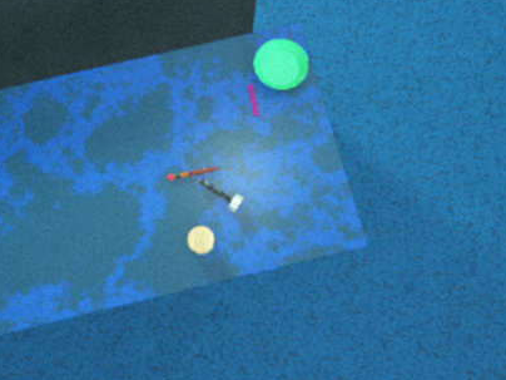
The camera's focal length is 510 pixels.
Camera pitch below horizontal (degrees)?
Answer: 79
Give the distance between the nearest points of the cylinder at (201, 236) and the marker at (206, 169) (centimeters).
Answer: 12
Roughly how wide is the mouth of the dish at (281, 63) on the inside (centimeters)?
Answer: 12
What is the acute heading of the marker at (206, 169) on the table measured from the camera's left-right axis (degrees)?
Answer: 12
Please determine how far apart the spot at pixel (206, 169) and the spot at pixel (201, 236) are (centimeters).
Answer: 15
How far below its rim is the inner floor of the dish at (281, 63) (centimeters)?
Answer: 2
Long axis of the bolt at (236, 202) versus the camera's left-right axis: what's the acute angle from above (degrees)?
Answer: 32
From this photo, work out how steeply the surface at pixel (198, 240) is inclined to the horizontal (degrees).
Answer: 0
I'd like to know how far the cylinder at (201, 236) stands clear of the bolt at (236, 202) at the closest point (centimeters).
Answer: 6
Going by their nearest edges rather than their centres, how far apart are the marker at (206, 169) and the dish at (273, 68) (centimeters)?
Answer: 21
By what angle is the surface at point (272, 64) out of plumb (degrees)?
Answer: 90
